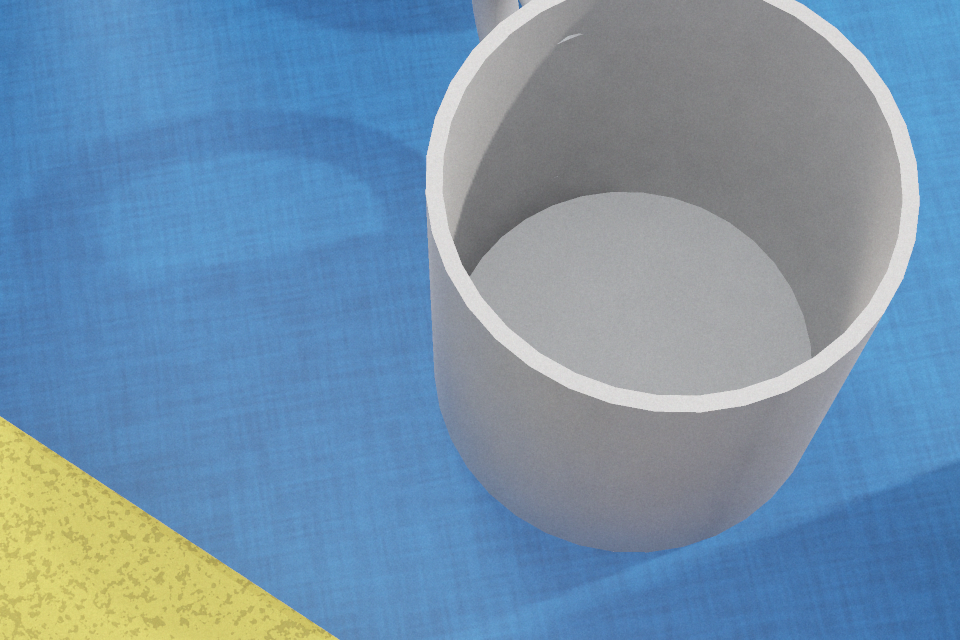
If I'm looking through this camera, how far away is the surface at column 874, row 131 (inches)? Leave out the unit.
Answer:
13.3
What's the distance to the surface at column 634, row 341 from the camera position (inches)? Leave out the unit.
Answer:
16.3
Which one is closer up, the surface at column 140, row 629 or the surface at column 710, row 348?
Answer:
surface at column 140, row 629
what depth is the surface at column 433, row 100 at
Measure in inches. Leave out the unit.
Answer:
17.3
